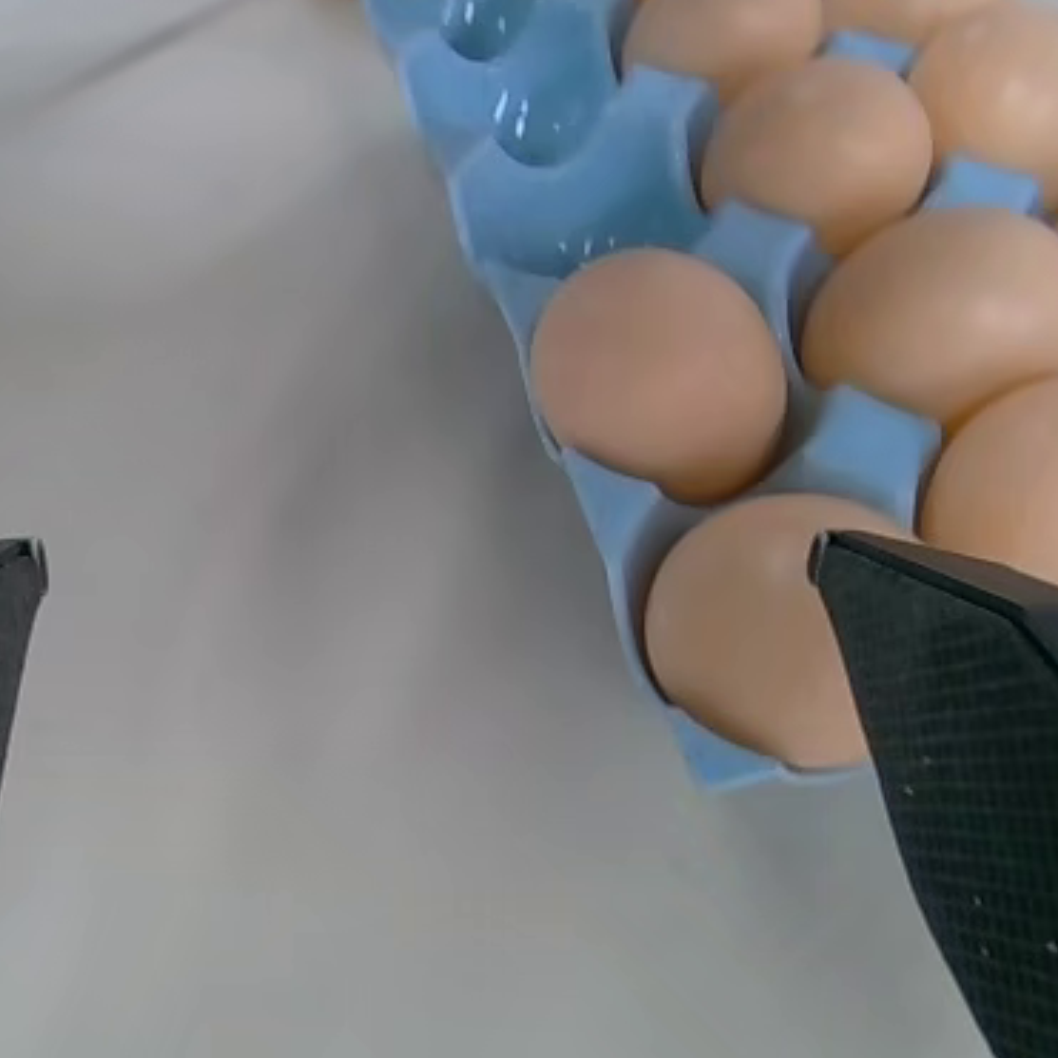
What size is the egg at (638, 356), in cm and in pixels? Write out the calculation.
True size ≈ 4.2 cm
Endpoints: (542, 312), (784, 423)
Apparent size = √((784 − 542)² + (423 − 312)²) = 266 px
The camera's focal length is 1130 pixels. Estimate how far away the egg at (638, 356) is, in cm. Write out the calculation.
Depth = focal length × true size ÷ apparent size = 1130 × 4.2 ÷ 266 = 17.8 cm
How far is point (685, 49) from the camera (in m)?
0.23
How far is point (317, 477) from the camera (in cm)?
22.1
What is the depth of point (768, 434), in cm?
17.8
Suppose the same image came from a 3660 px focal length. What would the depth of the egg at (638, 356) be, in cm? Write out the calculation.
Depth = focal length × true size ÷ apparent size = 3660 × 4.2 ÷ 266 = 57.8 cm
